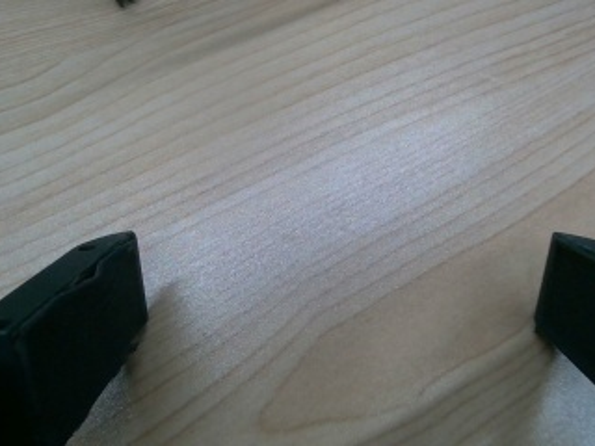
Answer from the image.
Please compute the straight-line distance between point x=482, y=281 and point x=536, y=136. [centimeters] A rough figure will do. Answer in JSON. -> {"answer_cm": 5}
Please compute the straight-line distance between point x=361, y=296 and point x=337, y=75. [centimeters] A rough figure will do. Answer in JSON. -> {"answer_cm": 7}
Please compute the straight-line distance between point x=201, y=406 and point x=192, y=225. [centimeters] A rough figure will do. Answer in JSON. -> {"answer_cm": 4}
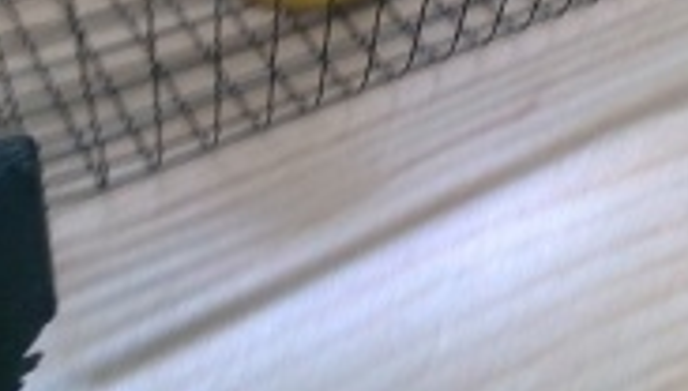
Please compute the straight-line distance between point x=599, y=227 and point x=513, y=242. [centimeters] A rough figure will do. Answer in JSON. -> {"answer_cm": 2}
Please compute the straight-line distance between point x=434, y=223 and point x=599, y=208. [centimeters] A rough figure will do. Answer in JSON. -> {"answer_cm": 4}
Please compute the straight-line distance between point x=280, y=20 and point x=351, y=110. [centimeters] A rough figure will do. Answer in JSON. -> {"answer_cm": 3}
